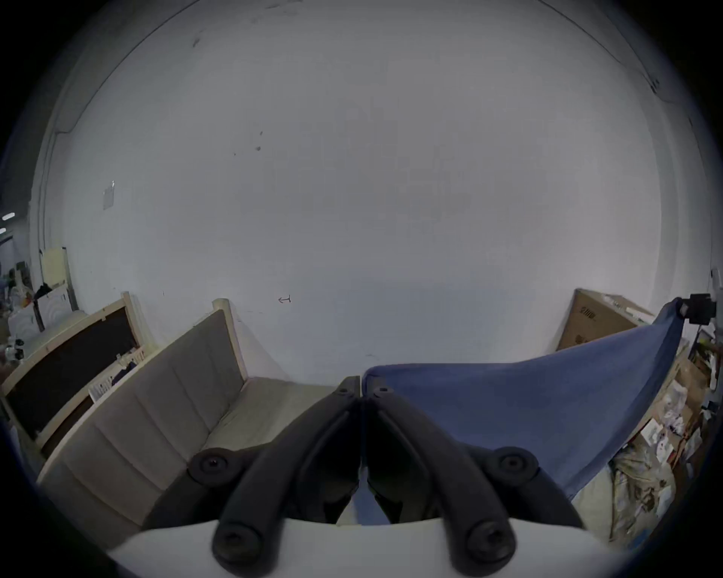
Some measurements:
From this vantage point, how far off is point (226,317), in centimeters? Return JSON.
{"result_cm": 74.9}
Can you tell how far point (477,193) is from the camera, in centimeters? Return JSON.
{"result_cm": 58.9}
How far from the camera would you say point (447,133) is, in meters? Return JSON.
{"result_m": 0.532}
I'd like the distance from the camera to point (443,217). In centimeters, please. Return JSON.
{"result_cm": 62.5}
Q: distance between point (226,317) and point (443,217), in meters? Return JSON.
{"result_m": 0.882}
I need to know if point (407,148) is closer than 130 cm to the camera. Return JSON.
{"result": true}
